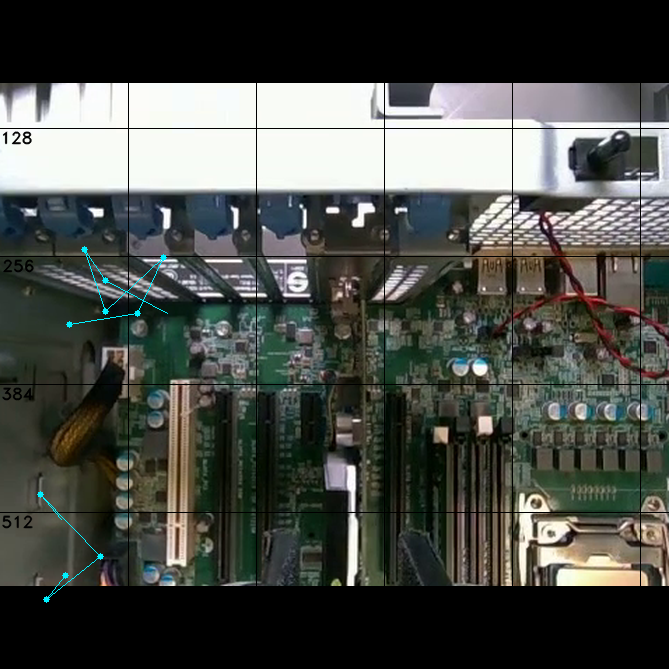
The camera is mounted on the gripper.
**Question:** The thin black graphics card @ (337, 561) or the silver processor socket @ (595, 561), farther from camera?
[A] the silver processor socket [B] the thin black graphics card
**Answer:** [A]

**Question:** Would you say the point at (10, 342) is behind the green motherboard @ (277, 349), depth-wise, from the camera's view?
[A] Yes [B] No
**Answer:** [B]

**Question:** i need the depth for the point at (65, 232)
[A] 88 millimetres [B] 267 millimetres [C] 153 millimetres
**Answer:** [C]

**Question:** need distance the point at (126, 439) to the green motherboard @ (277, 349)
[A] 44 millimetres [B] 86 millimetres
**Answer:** [B]

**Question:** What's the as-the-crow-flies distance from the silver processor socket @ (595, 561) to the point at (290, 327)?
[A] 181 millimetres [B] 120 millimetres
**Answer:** [A]

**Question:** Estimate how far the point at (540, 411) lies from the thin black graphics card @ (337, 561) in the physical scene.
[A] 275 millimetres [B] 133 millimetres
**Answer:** [B]

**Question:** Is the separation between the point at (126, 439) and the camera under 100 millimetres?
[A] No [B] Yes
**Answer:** [A]

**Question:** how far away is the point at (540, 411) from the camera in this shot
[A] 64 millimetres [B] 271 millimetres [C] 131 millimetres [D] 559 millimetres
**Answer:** [B]

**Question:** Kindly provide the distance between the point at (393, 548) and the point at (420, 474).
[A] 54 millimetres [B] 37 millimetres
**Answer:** [B]

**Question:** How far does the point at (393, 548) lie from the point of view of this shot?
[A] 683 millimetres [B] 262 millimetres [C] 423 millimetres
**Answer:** [B]

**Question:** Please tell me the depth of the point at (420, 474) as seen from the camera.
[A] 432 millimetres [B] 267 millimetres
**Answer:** [B]

